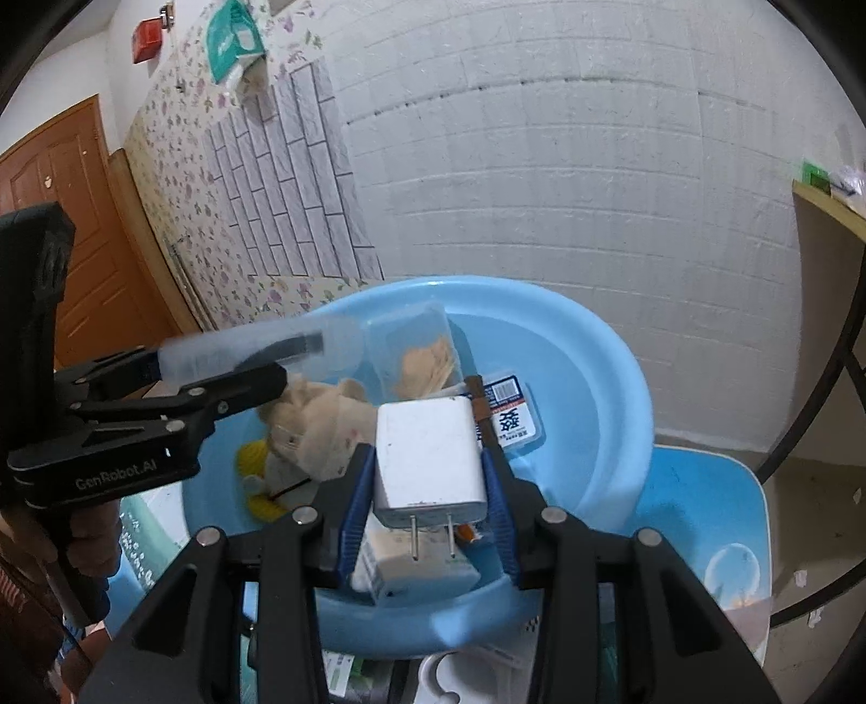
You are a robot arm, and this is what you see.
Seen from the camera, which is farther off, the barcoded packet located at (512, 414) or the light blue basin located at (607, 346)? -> barcoded packet
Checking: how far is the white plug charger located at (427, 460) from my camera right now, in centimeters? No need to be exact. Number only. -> 11
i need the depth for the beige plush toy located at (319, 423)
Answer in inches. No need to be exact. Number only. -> 5
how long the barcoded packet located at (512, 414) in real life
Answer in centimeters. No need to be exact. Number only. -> 5
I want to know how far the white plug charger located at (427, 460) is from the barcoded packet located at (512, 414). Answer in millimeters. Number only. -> 117
